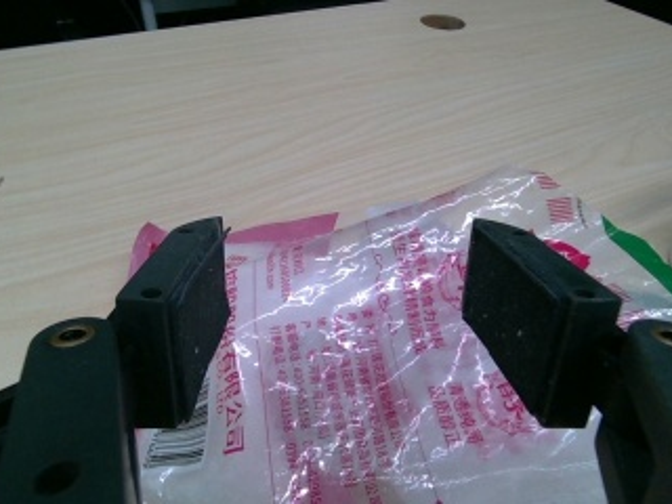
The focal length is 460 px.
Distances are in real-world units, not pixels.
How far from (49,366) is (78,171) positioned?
267 millimetres

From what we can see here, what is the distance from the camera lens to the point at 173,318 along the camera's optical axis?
0.07m

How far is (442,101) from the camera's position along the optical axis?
378 millimetres

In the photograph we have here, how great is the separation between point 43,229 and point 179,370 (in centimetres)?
22.4

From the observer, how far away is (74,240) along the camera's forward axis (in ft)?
0.79

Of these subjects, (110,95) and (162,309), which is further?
(110,95)

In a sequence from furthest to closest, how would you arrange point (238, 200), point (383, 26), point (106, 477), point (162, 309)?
point (383, 26), point (238, 200), point (162, 309), point (106, 477)

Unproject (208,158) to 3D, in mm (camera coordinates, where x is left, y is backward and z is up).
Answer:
(85, -302, 63)

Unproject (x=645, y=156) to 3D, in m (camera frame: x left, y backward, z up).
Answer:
(-0.224, -0.338, 0.069)

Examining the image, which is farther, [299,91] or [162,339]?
[299,91]

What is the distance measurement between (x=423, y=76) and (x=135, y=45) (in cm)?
27.2

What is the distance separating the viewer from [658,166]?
0.33 meters

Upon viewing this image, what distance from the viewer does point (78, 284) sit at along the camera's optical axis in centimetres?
22.1

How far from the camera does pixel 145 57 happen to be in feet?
1.33

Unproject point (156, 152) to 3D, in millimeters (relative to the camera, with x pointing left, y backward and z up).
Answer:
(122, -303, 68)

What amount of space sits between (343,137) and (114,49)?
251mm

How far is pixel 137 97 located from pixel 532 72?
0.35 metres

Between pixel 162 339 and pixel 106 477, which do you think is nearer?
pixel 106 477

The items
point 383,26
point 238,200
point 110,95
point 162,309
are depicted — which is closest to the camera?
point 162,309

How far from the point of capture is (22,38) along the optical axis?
1.34 metres

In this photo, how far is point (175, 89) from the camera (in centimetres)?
36.7

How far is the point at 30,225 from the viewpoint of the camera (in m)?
0.25

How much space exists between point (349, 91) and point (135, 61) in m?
0.19
